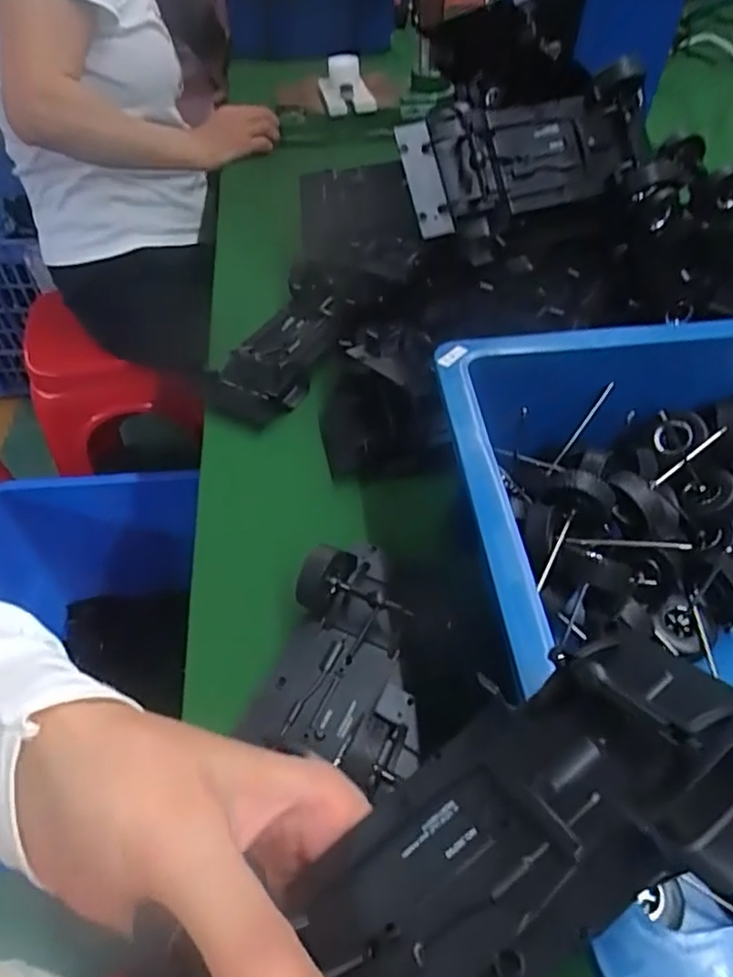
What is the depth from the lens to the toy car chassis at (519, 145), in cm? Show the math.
Edges: (406, 184), (642, 125)
True size across the view ≈ 17.2 cm
Apparent size = √((642 - 406)² + (184 - 125)²) = 243 px
Focal length ≈ 630 px
Distance from the camera = focal length × true size / apparent size = 630 × 17.2 / 243 = 44.6 cm
